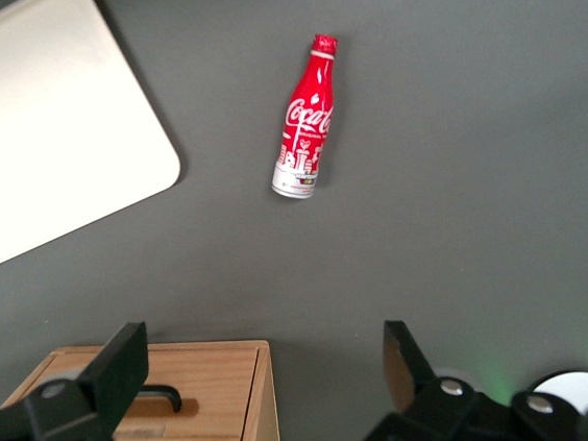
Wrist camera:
In camera-relative terms, what left/right, up/down and forward/back movement carries the bottle at x=310, y=107 to the position of the red cap at x=324, y=44? Report lengths in centimetres. Roughly is fine. Count right and down and forward as positive. Answer in JSON.
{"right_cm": 2, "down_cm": -7, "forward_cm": -1}
Quick one: the bottle narrower than 10 cm? Answer in JSON.
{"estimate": true}
